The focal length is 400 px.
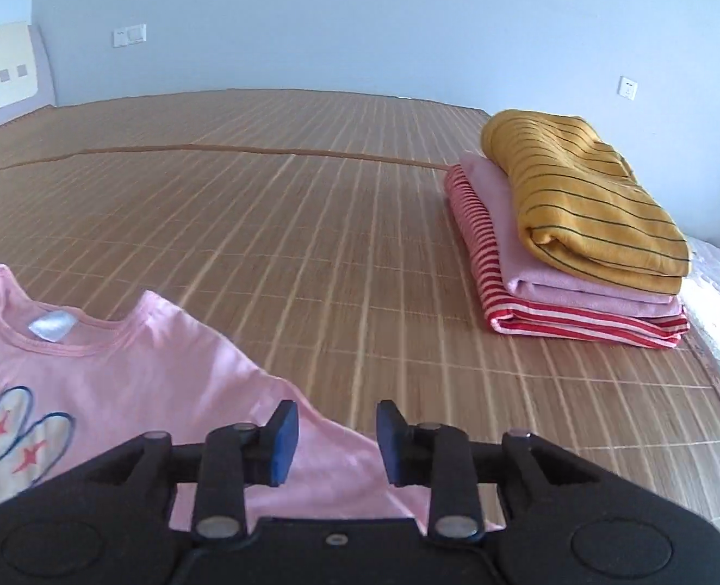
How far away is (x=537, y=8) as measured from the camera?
116.2 cm

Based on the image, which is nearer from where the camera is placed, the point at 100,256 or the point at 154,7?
the point at 100,256

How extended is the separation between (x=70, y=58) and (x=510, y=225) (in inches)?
78.96

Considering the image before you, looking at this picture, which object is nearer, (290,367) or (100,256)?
(290,367)

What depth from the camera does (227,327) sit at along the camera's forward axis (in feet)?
0.887

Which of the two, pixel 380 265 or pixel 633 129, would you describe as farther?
pixel 633 129

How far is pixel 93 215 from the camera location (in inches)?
16.24

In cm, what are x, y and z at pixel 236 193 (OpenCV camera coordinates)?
(-15.1, -12.4, 47.5)

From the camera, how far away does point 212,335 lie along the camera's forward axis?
240 millimetres

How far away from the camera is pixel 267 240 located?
380 millimetres

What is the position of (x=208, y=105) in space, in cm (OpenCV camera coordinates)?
(-42.2, -54.2, 101.2)

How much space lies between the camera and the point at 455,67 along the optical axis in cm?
133.2

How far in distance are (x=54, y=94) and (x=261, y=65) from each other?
1.061 meters

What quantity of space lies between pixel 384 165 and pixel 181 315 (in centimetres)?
44.3

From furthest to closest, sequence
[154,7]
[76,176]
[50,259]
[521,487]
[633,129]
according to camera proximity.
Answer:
[633,129], [154,7], [76,176], [50,259], [521,487]

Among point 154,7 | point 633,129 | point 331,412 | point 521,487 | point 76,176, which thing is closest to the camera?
point 521,487

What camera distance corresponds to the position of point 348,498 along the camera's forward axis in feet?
0.580

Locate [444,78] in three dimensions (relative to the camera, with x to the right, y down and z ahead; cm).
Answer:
(32.5, -81.3, 135.9)

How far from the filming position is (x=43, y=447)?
16.4 cm

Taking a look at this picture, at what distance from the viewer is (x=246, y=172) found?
0.537m

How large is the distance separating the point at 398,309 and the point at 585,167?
215 mm

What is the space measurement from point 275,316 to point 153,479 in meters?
0.226

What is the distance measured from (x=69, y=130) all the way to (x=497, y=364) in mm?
1190
